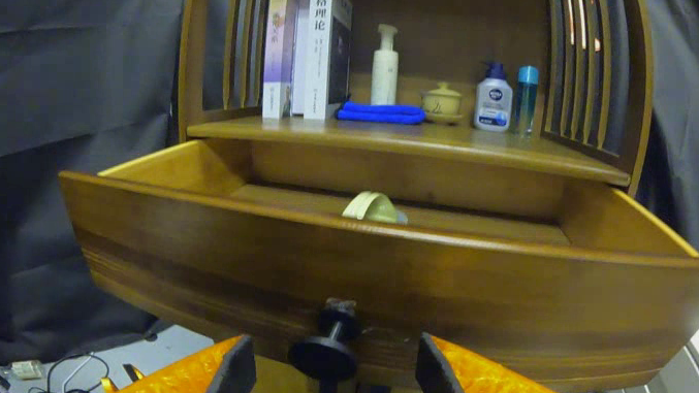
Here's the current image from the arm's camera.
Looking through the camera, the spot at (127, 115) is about seventy-five centimetres away.
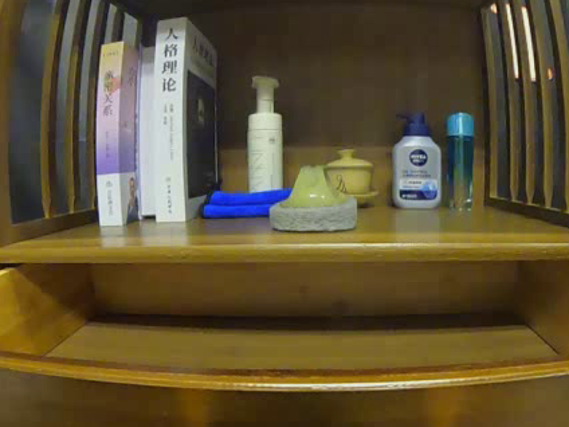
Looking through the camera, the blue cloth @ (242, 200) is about forty-eight centimetres away.
